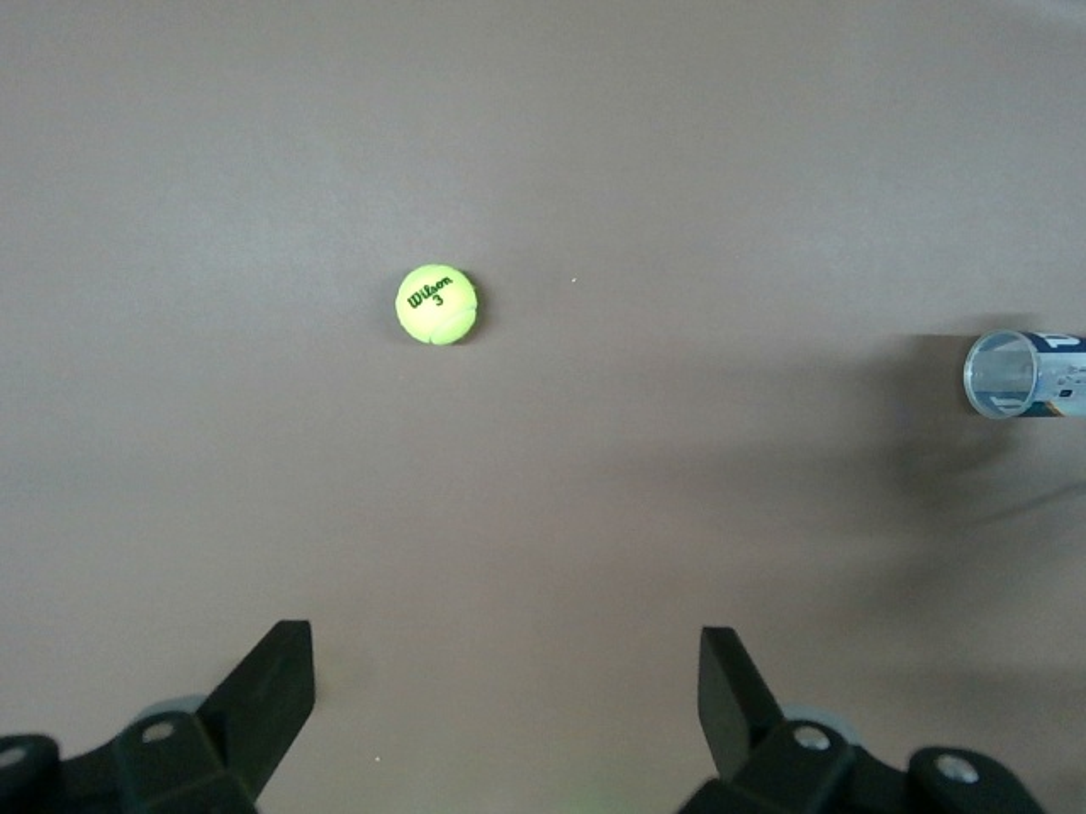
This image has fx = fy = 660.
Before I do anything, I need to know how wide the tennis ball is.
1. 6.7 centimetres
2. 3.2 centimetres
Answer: 1.
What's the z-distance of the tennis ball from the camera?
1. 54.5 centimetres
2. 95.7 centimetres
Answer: 1.
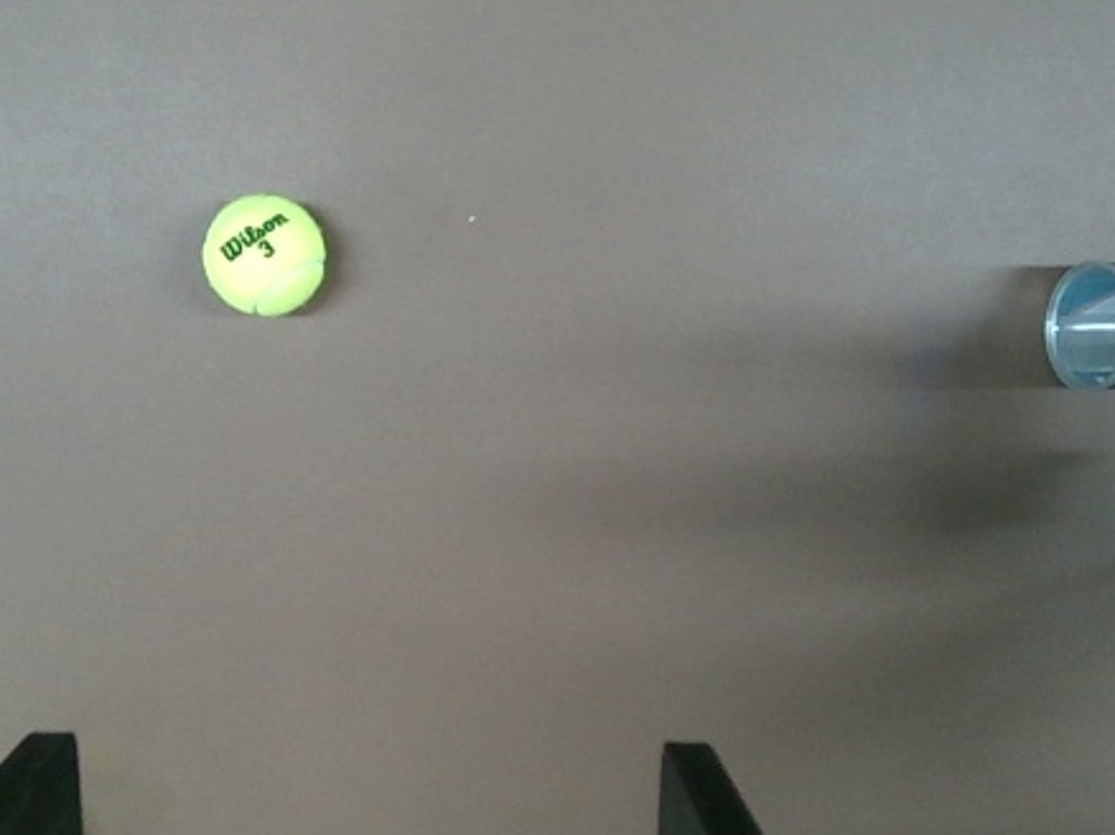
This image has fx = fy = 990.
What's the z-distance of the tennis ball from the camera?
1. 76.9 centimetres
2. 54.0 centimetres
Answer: 2.
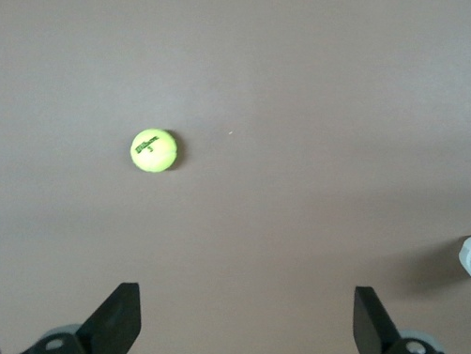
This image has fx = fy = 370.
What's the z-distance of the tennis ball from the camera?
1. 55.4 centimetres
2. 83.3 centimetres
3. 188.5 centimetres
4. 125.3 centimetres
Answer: 1.
